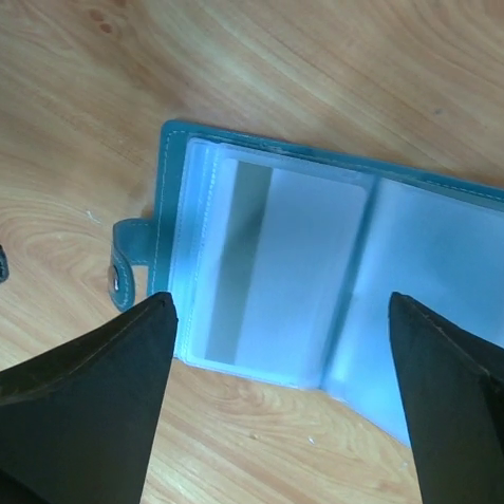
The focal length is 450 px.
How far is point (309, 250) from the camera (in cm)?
17.5
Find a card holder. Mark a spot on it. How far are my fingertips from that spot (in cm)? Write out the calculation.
Where the fingertips would meet: pixel (264, 306), depth: about 14.9 cm
Card holder: pixel (292, 231), depth: about 17.2 cm
Ahead = object depth - fingertip depth = 17.2 - 14.9 = 2.3 cm
Right of the fingertips: about 0.9 cm
Down from the fingertips: about -2.5 cm
Total distance = sqrt(ahead^2 + right^2 + down^2) = sqrt(2.3^2 + 0.9^2 + (-2.5)^2) = 3.5 cm
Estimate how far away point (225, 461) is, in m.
0.226
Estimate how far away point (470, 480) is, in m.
0.086
